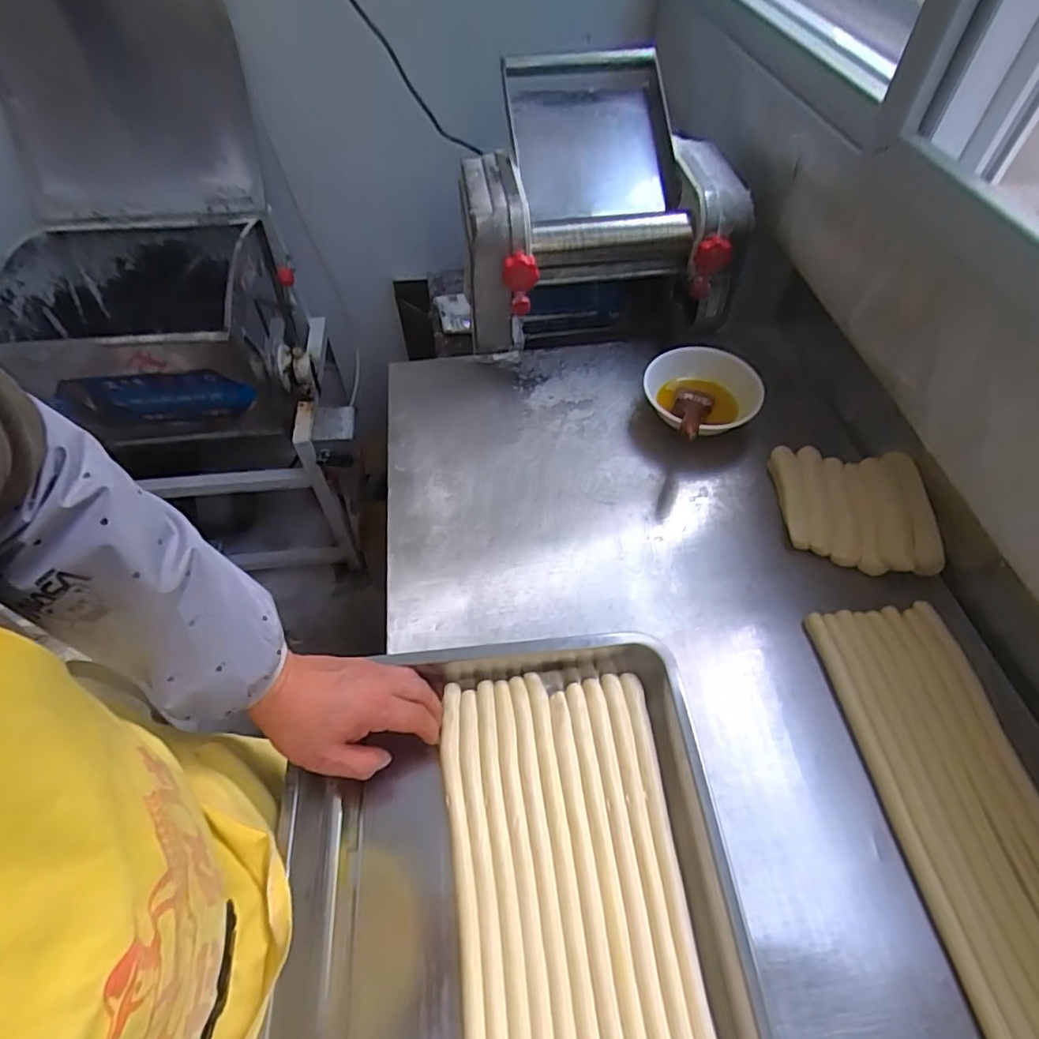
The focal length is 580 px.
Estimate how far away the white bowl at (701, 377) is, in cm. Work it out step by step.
Endpoints: (643, 391), (765, 391)
Physical size ≈ 16.1 cm
Apparent size = 765 - 643 = 122 px
Distance = focal length · physical size / apparent size = 580 · 16.1 / 122 = 76.5 cm
